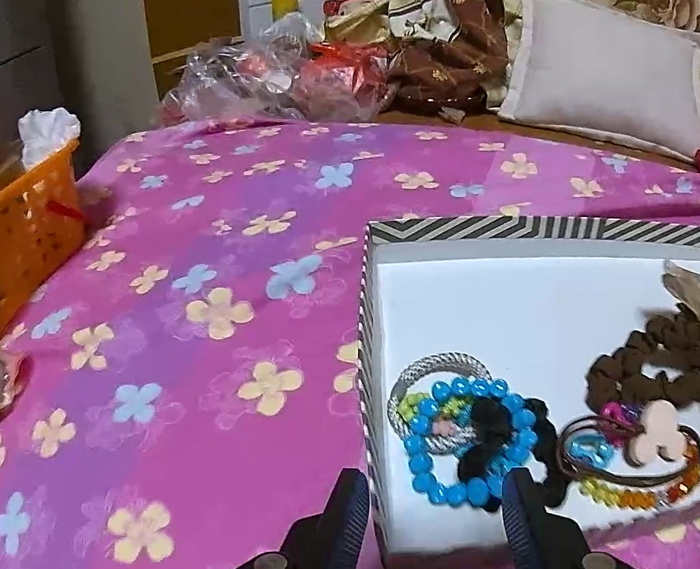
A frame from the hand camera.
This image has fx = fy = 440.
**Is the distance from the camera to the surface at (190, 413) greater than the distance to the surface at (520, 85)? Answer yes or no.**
No

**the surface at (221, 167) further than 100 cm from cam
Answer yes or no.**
No

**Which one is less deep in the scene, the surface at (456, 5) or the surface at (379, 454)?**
The surface at (379, 454)

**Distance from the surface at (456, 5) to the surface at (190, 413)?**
82.5 cm

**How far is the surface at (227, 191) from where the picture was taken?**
48.3 cm

